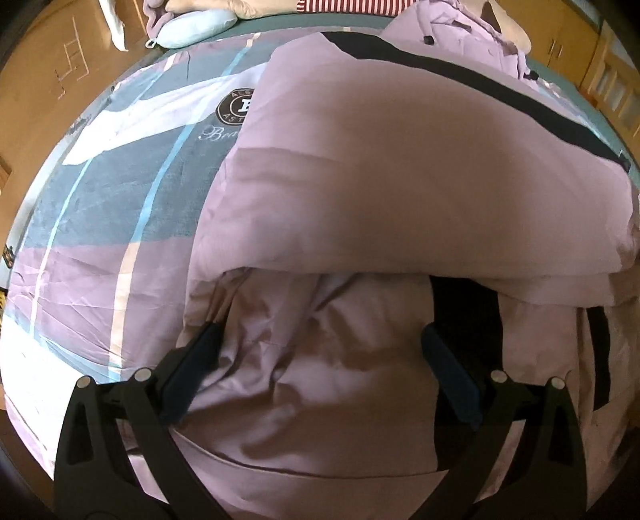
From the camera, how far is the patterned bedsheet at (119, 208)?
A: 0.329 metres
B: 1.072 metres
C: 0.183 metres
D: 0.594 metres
C
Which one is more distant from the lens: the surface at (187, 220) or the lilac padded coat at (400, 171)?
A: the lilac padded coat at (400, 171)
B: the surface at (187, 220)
B
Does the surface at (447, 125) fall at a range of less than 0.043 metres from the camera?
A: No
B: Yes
A
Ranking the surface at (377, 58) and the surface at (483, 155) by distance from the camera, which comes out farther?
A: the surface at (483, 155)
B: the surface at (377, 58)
B
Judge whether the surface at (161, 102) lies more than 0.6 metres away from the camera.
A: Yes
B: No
B
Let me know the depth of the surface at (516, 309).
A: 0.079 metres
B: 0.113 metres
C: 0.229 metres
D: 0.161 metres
B
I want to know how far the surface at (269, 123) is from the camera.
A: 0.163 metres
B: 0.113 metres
B
